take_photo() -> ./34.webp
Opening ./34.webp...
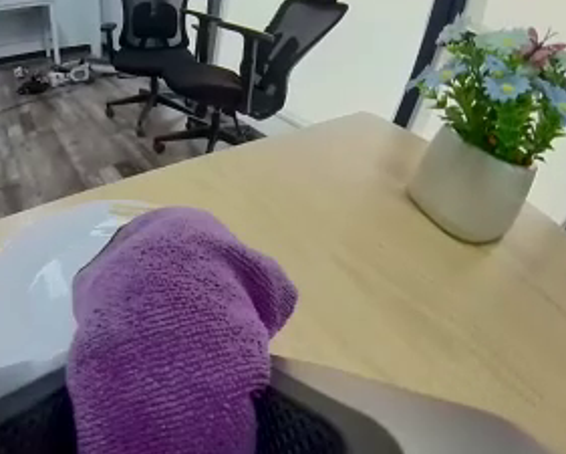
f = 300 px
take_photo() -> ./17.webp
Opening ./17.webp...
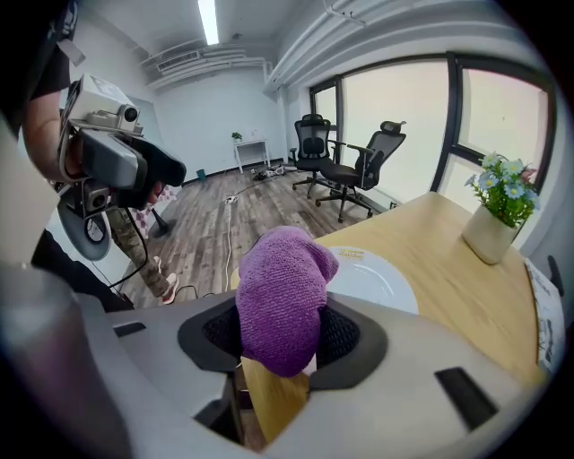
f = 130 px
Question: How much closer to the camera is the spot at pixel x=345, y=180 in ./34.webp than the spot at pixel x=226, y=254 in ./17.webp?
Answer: 34.9 in

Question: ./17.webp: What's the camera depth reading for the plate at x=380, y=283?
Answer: roughly 5.0 in

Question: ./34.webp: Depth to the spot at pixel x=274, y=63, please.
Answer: roughly 58.1 in

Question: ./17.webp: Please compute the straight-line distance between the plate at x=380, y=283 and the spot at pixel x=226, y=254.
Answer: roughly 49.8 in

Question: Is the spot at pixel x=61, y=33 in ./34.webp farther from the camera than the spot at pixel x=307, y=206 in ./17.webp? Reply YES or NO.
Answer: YES

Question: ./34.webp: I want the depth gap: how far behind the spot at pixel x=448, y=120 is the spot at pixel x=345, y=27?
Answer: roughly 52.8 in

